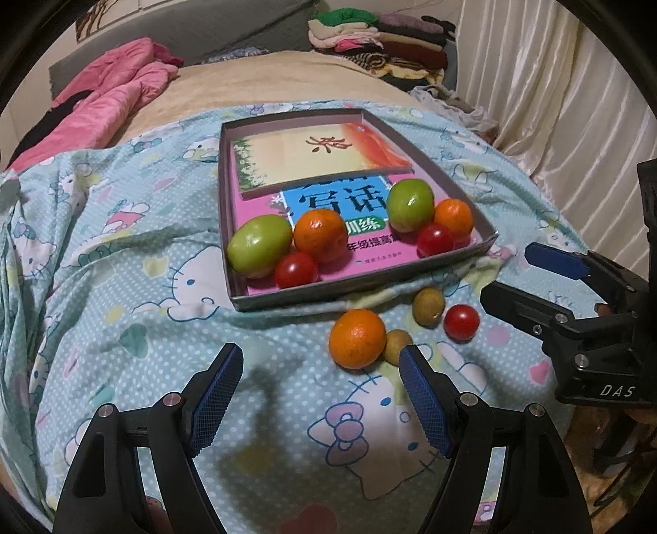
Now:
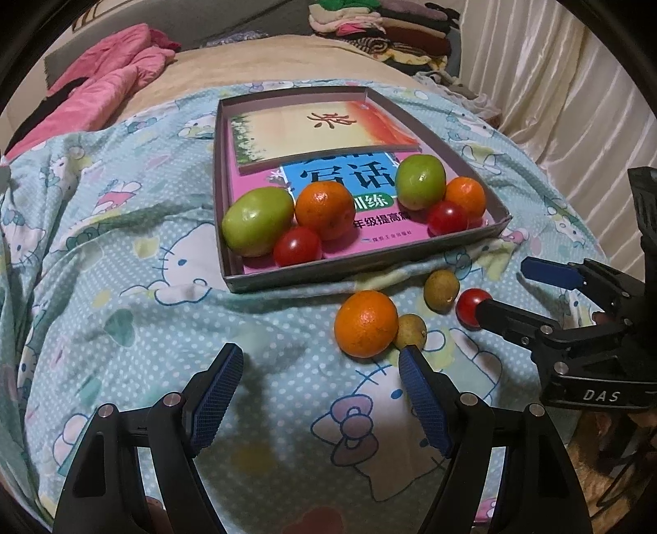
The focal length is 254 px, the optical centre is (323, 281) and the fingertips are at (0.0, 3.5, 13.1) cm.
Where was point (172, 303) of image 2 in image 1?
[183, 320]
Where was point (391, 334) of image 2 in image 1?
[380, 347]
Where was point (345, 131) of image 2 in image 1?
[341, 155]
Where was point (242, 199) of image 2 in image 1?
[245, 226]
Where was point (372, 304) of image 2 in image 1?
[362, 321]
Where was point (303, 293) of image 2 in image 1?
[300, 312]
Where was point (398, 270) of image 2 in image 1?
[387, 290]
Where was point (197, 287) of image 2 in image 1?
[205, 305]
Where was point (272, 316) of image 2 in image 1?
[273, 332]
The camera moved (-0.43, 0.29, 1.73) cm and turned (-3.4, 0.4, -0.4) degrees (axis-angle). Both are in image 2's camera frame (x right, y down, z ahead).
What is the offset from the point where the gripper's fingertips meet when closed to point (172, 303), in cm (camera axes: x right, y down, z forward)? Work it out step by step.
Match in image 1: (183, 320)
Lens distortion: too large to triangulate
Depth by eye ≈ 12.4 cm
Right of the camera ≈ -8.5 cm
Down from the camera ≈ 1.2 cm
Offset = (right, down, depth) - fingertips = (-8.5, 1.2, 12.4) - (0.0, 3.5, 13.1) = (-8.5, -2.3, -0.7) cm
Would the fingertips close on that exact spot? no
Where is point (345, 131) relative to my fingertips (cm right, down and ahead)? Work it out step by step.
Match in image 1: (341, 155)
Lens distortion: too large to triangulate
Depth by eye ≈ 24.5 cm
Right of the camera ≈ 2.4 cm
Down from the camera ≈ -16.6 cm
Offset = (right, down, depth) - fingertips = (2.4, -16.6, 24.5) - (0.0, 3.5, 13.1) = (2.4, -20.1, 11.4) cm
Would the fingertips close on that exact spot? no
